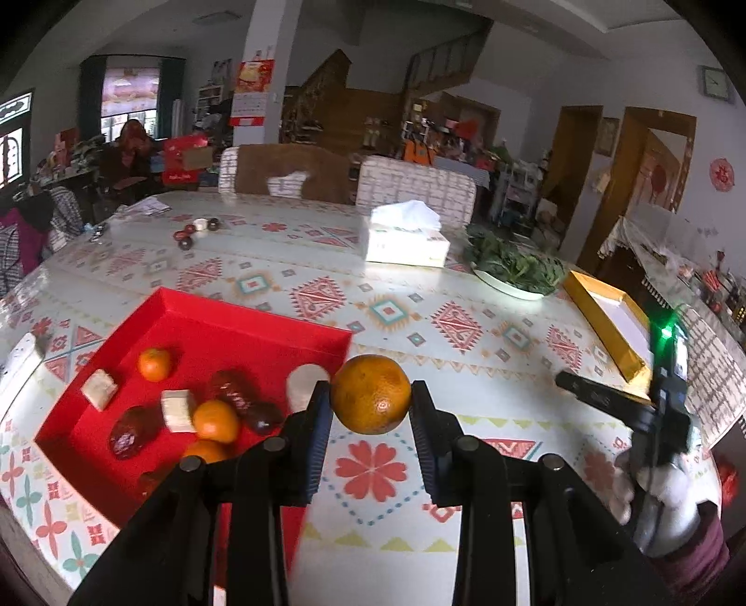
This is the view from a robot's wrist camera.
<question>Starting from the tissue box near (382, 243), which way in the image do you go to reach the yellow fruit near (371, 390): up or down?</question>
<answer>down</answer>
<question>in this photo, which way does the dark wrinkled fruit near (262, 417) have to slide to end up at the tissue box near (382, 243): right or left?</question>
<answer>right</answer>
<question>in the image, relative to the yellow fruit near (371, 390), is the red tray near (208, 335) left or right?</question>
<answer>left</answer>
<question>Would the yellow fruit near (371, 390) be too wide to fit between fingers spread 2 centimeters apart?</question>
<answer>yes</answer>
